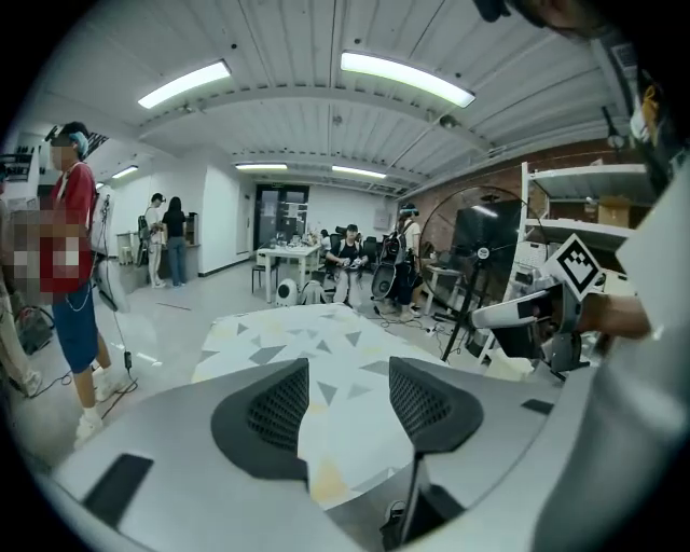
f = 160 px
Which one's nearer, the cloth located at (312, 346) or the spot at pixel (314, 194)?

The cloth located at (312, 346).

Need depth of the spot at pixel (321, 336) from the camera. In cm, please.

Around 56.1 cm.

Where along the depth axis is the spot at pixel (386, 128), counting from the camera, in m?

Around 1.969 m.

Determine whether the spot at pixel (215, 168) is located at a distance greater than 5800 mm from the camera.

No.

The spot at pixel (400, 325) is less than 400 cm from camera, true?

Yes.

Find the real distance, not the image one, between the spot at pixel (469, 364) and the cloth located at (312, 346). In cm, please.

Around 168.2 cm.

